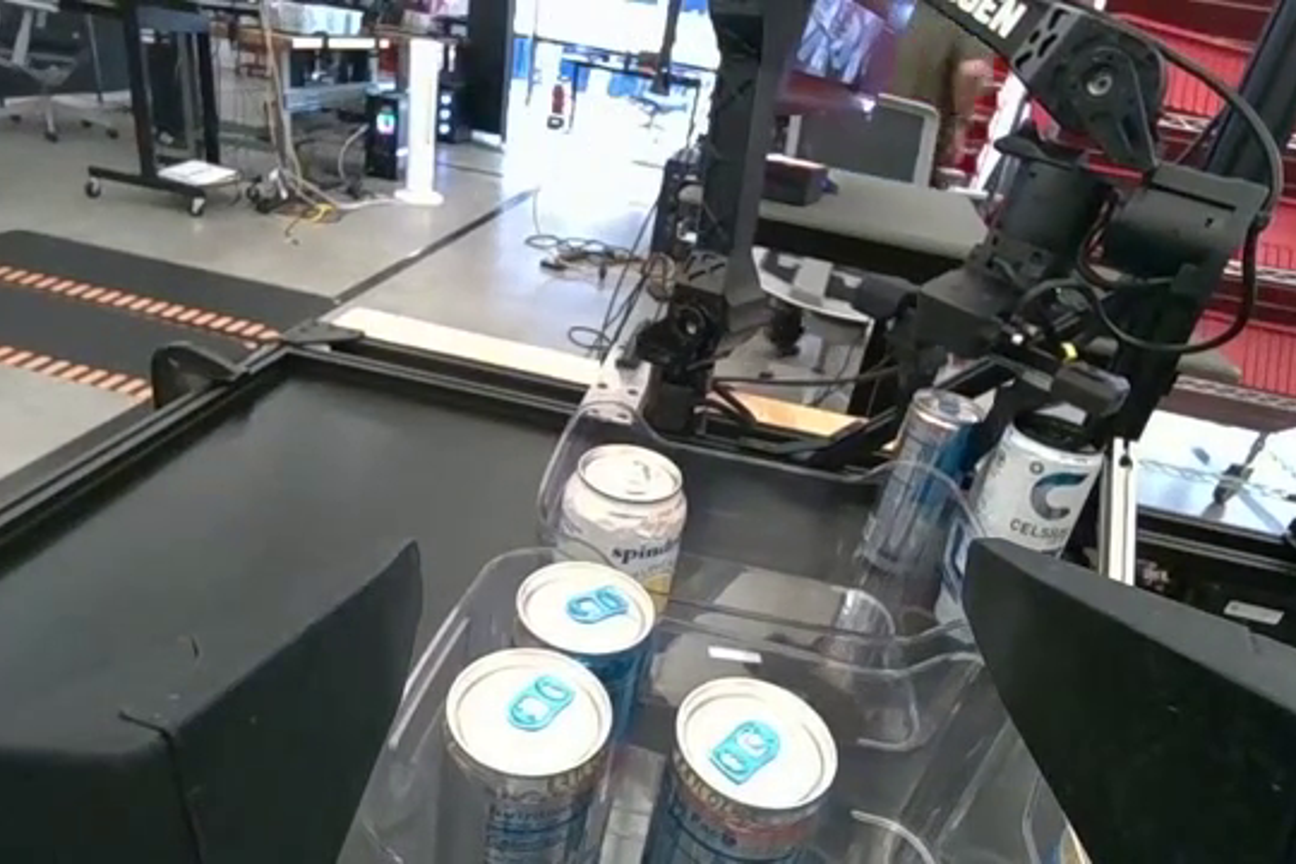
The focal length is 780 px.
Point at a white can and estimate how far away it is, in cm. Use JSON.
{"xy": [625, 505], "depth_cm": 39.5}
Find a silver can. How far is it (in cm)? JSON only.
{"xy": [529, 709], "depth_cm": 24.5}
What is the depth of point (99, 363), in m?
2.517
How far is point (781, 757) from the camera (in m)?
0.246
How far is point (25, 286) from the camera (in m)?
2.959
